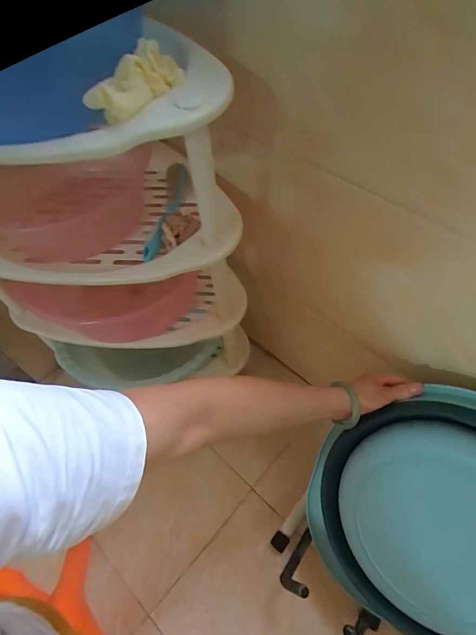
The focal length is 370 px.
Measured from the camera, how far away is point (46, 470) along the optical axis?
208 millimetres

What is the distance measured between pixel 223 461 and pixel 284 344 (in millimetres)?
299

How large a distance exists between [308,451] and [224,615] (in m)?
0.348

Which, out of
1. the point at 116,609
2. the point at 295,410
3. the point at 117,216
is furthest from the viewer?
the point at 116,609

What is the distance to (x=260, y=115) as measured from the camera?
486 mm

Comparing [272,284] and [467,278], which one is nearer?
[467,278]

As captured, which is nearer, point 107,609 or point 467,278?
point 467,278

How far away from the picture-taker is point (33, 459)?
0.662ft

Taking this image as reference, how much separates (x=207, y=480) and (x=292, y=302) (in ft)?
1.397

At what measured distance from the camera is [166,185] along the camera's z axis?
63.5 cm

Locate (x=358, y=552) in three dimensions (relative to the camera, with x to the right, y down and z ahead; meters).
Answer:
(0.176, 0.344, 0.542)

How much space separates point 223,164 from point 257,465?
0.621 m

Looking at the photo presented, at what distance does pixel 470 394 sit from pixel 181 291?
42.8cm

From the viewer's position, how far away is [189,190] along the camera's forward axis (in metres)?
0.620

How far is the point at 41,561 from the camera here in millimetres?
712

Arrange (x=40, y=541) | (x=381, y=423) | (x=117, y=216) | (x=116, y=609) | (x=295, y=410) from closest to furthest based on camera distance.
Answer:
(x=40, y=541), (x=295, y=410), (x=381, y=423), (x=117, y=216), (x=116, y=609)

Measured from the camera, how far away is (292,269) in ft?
2.448

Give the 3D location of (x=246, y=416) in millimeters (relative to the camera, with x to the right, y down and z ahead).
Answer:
(9, 111, 415)

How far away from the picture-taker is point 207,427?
376 mm

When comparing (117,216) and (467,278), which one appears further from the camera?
(117,216)

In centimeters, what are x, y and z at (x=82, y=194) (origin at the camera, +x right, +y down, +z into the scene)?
(-27.6, -21.8, 65.6)

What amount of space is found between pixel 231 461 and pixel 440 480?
447mm

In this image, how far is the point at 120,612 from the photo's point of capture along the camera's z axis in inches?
27.66
